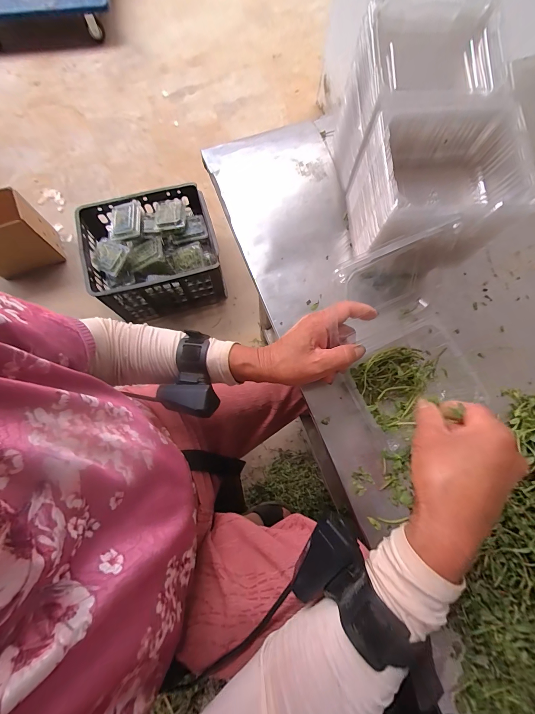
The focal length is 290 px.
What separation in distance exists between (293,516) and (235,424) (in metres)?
0.168

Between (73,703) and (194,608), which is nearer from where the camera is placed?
(73,703)

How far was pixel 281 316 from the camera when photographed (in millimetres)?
384

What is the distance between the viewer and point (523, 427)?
341mm

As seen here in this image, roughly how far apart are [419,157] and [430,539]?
356 millimetres

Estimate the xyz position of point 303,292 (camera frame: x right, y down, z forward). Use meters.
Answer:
(0.048, -0.087, 0.390)

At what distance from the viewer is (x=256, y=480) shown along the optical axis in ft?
3.488

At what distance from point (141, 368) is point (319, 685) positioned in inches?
12.67

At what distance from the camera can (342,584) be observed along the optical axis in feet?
0.740

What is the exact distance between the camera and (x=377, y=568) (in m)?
0.214

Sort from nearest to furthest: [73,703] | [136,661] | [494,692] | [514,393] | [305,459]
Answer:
[73,703] < [136,661] < [494,692] < [514,393] < [305,459]

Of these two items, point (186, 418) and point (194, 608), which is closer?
point (194, 608)

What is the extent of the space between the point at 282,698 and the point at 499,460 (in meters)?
0.228

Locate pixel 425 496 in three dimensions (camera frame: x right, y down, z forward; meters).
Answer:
(0.113, 0.100, 0.209)

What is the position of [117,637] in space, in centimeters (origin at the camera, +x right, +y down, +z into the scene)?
(-10.1, 18.9, 19.6)

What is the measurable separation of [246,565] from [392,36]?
1.896ft

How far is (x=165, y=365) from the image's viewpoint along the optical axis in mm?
347

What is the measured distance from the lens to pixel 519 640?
0.287 m

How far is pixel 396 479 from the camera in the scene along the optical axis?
33.2 centimetres

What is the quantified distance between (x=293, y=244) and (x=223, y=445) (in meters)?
0.344

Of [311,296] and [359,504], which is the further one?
[311,296]

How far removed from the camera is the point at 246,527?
0.361 meters

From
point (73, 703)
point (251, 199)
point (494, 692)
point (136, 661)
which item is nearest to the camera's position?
point (73, 703)
